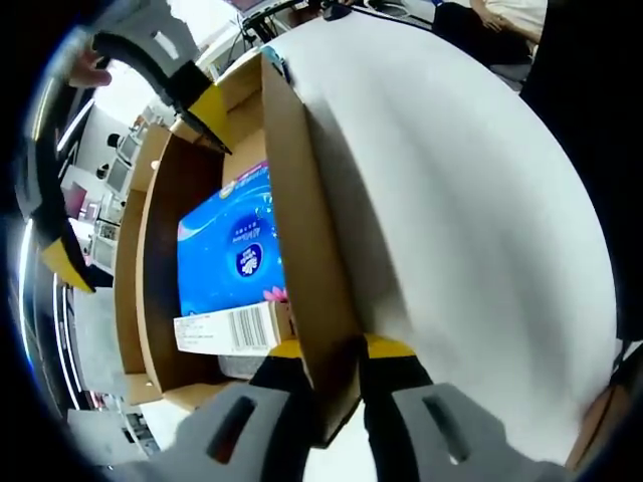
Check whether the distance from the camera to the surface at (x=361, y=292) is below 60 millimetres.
no
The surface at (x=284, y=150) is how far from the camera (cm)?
Looks like 11.0 centimetres.
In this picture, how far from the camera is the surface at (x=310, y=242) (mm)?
Its depth is about 106 millimetres.
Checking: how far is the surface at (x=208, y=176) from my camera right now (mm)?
Looks like 231 millimetres.
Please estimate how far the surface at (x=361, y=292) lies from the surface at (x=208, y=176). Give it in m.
Close to 0.236 metres.
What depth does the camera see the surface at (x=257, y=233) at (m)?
0.117 metres, roughly.
